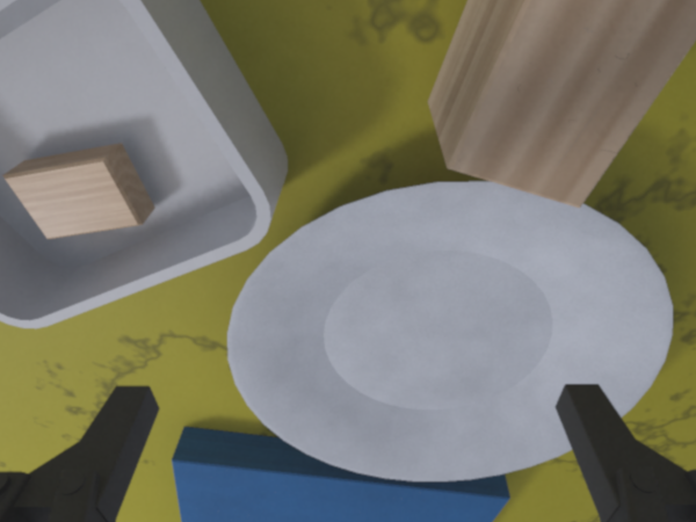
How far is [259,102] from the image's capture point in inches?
6.29

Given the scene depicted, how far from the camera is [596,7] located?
0.298ft

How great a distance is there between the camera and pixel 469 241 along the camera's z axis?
7.16 inches

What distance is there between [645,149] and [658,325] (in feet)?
0.237

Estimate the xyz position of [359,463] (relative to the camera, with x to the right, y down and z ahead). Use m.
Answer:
(0.006, 0.114, 0.257)

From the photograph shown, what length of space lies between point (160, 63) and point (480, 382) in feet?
0.662

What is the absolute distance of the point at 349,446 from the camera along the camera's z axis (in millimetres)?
254

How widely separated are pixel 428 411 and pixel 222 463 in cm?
12.2

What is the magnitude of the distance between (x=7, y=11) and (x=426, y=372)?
8.28 inches

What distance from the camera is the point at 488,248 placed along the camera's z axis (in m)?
0.185

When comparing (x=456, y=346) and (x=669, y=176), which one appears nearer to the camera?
(x=669, y=176)

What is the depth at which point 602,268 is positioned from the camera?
0.175 meters

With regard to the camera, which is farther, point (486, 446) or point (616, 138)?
point (486, 446)

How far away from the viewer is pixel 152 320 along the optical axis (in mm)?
226

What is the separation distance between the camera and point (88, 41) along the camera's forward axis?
0.484ft

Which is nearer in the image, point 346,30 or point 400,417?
point 346,30

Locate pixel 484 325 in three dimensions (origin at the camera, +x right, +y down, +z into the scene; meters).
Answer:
(0.064, 0.030, 0.213)
